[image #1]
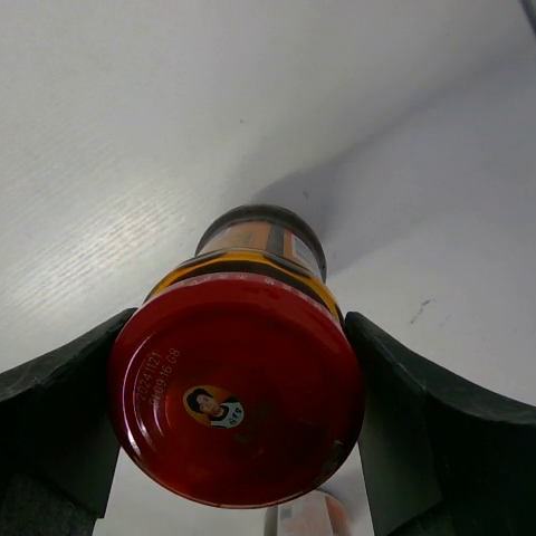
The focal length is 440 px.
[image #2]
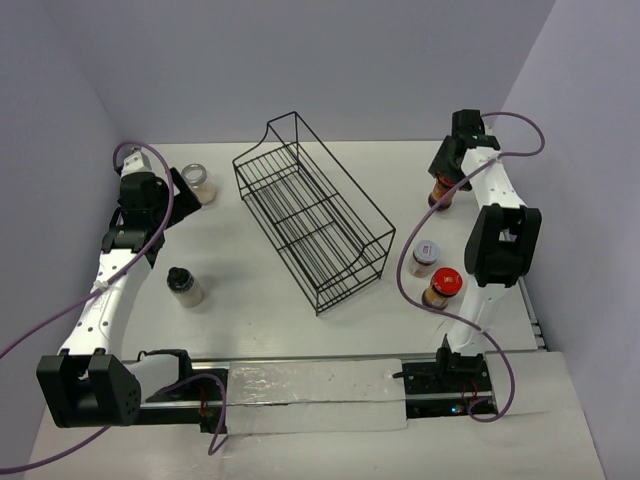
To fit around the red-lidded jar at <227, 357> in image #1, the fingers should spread 6.2 centimetres.
